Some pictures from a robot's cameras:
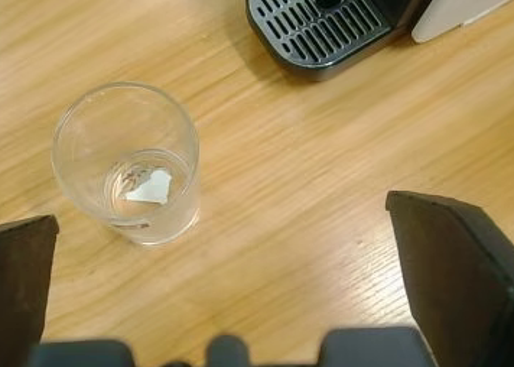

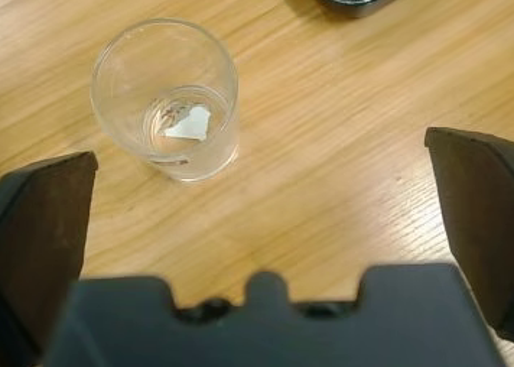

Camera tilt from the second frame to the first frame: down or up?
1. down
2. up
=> 2.
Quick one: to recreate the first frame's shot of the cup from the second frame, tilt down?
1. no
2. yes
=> 1.
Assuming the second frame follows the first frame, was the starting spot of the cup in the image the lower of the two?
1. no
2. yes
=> 2.
